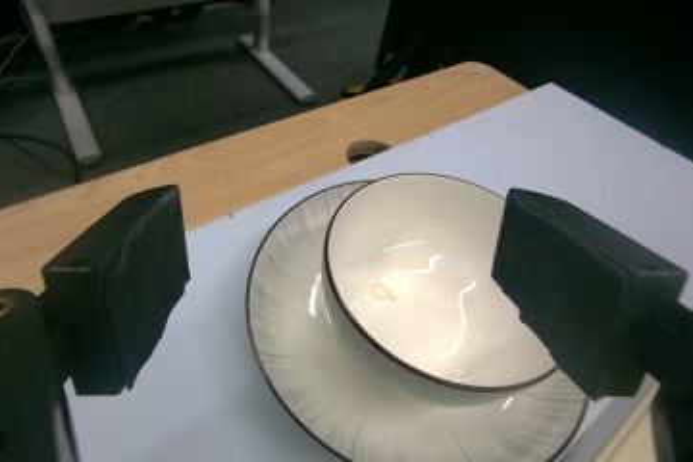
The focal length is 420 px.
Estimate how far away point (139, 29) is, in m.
1.80
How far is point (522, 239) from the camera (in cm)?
9.7
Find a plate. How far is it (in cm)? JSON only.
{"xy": [372, 424], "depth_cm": 20.1}
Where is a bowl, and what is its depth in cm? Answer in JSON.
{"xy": [434, 228], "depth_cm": 22.7}
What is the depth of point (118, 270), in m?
0.07
